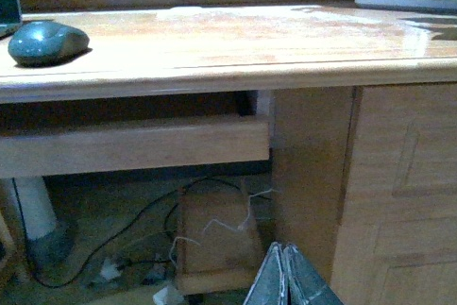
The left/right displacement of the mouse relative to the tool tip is 0.210 m left.
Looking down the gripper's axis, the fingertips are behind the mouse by 0.301 m.
